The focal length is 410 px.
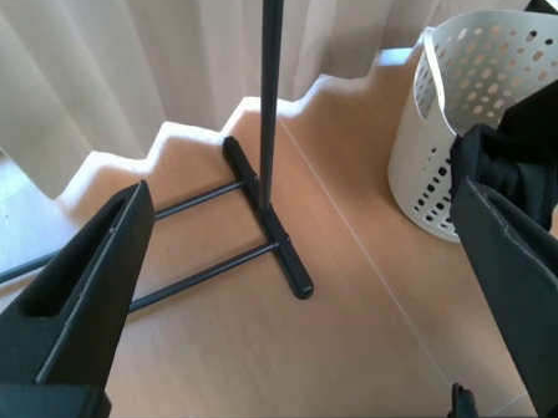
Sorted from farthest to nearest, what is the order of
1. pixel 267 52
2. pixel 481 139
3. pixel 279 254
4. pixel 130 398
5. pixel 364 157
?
pixel 364 157 → pixel 279 254 → pixel 130 398 → pixel 481 139 → pixel 267 52

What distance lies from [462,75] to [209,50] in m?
0.537

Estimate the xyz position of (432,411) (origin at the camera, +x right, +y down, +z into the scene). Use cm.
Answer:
(27.5, 36.1, 72.3)

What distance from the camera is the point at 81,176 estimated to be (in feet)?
2.988

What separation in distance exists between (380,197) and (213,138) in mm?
416

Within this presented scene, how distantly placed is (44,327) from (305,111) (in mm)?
967

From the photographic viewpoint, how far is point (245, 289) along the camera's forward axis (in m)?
0.819

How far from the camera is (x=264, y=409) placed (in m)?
0.719

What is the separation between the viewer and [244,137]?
986 millimetres

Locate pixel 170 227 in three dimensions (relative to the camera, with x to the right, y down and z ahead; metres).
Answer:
(-0.232, 0.038, 0.870)

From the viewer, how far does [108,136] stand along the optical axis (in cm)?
82.7

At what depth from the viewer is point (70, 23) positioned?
0.580 m

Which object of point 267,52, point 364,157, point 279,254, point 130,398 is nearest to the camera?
point 267,52

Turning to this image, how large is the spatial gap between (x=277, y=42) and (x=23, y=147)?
0.517 meters

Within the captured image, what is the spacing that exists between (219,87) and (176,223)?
302 mm

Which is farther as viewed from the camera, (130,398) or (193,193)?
(193,193)

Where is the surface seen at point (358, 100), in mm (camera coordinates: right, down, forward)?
(207, -286, 1064)

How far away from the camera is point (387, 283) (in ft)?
2.758

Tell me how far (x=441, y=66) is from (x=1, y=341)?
35.13 inches

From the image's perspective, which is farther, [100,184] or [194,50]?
[100,184]

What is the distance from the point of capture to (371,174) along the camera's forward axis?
0.961 metres

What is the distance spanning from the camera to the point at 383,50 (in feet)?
3.423

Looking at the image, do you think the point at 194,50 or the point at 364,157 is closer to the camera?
the point at 194,50
